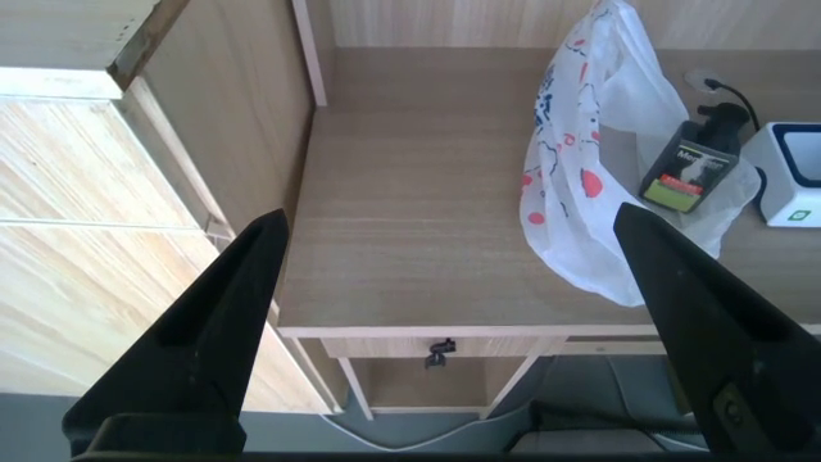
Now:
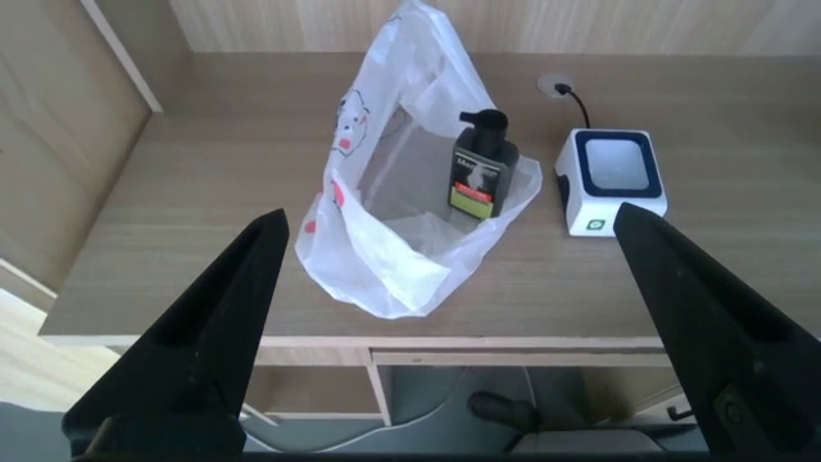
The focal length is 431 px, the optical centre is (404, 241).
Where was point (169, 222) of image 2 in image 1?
[371, 215]
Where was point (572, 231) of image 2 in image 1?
[772, 222]
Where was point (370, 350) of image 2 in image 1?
[567, 339]
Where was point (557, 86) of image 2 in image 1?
[707, 81]
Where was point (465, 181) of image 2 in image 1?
[676, 174]
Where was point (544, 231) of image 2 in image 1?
[737, 223]
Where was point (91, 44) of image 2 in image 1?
[289, 37]
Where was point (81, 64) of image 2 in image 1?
[283, 58]
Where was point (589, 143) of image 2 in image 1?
[786, 135]
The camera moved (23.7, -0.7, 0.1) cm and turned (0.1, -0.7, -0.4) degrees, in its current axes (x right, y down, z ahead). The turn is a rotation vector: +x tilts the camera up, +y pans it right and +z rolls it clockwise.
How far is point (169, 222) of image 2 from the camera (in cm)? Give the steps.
Same point in image 1: (371, 215)
Lens distortion: small
Without the rotation = (371, 215) rotated by (-0.1, 0.7, 0.4) degrees = (376, 216)
Shift in x = 376 - 169 = 207 px
Pixels from centre = 376 - 404 = -28 px
Depth = (focal length * move right - pixels from centre * move ahead) / shift = (431 * 23.7 - (-28) * 0.1) / 207 = (10214.7 - (-2.8)) / 207 = 10217.5 / 207 = 49.4 cm
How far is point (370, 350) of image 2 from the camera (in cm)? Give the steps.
Same point in image 1: (567, 339)
Lens distortion: small
Without the rotation = (567, 339) rotated by (-0.1, 0.7, 0.4) degrees = (572, 341)
Shift in x = 572 - 370 = 202 px
Pixels from centre = 572 - 404 = 168 px
Depth = (focal length * move right - pixels from centre * move ahead) / shift = (431 * 23.7 - 168 * 0.1) / 202 = (10214.7 - 16.8) / 202 = 10197.9 / 202 = 50.5 cm
